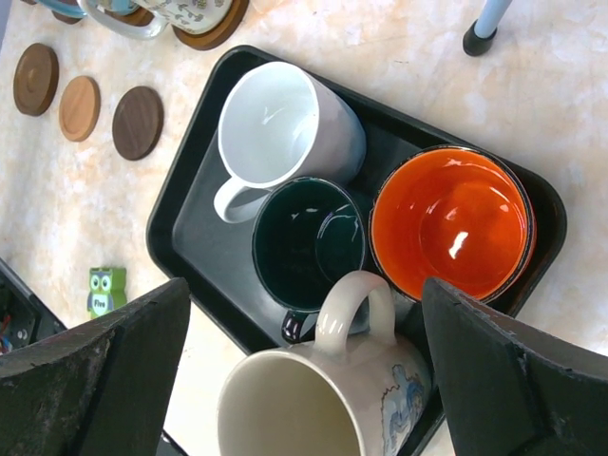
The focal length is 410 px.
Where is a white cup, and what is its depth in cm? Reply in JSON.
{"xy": [290, 127], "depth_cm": 34.0}
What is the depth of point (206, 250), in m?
0.428
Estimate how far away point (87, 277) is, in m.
0.538
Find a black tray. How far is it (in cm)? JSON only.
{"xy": [199, 247], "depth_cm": 43.4}
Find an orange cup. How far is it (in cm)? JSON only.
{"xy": [451, 230], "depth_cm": 29.6}
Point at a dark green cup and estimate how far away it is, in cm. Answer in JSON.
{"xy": [312, 233], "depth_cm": 33.4}
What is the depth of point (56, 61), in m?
0.604
